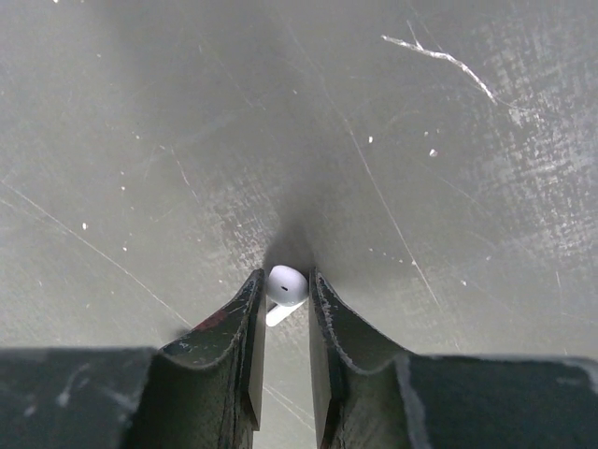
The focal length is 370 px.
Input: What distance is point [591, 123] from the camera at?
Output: ~11.1 cm
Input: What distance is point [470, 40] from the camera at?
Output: ~10.9 cm
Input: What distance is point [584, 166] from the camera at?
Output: ~11.6 cm
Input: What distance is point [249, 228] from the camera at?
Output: ~14.7 cm
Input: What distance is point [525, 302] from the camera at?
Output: ~13.8 cm
